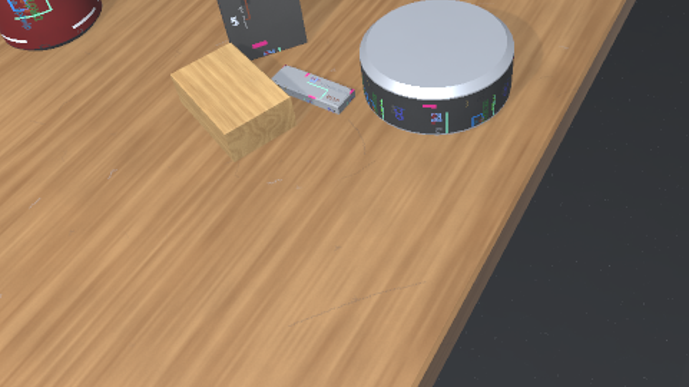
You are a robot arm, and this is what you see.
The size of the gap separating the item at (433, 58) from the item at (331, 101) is 5 mm.
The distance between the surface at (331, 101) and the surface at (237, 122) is 59 mm.
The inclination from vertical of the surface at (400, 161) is 90 degrees.
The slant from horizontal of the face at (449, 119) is 90 degrees.
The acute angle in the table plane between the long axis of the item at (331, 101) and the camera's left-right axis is 34 degrees.
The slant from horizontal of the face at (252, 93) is 0 degrees.
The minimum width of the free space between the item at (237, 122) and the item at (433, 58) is 42 mm.
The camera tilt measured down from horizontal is 51 degrees.
